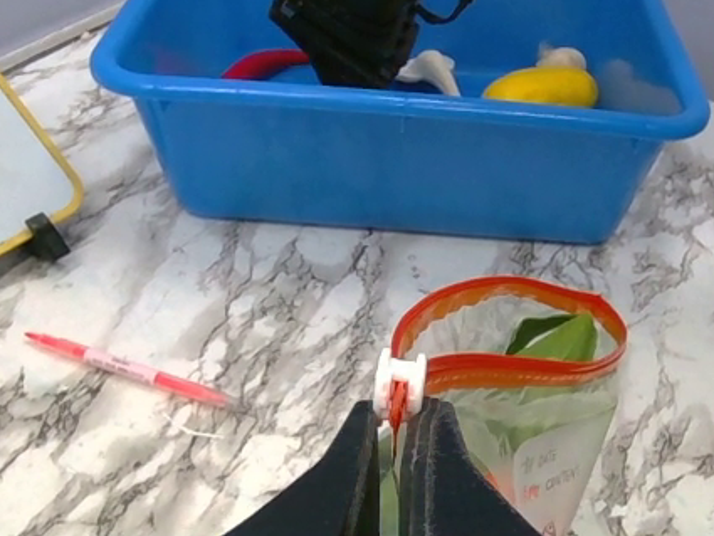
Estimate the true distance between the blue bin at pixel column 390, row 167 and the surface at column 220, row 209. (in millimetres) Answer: 134
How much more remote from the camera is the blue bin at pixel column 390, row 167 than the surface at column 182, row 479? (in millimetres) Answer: 96
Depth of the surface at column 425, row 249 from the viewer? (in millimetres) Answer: 536
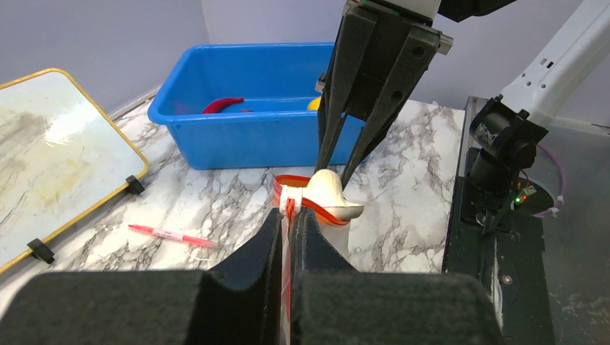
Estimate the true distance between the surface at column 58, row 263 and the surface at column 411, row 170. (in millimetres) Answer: 559
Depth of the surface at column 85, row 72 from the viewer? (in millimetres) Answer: 657
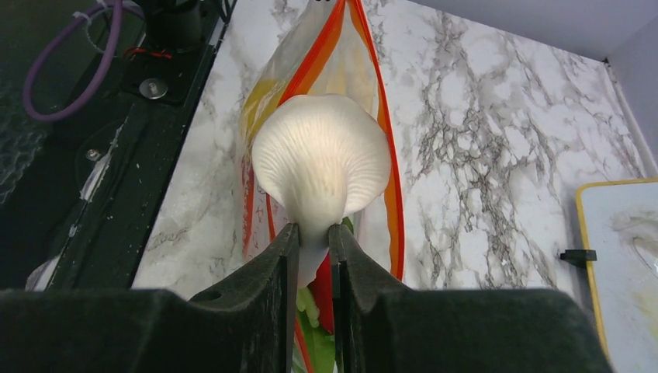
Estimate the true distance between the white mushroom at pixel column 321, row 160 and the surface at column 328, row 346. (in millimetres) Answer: 103
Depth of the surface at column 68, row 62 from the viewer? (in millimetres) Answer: 379
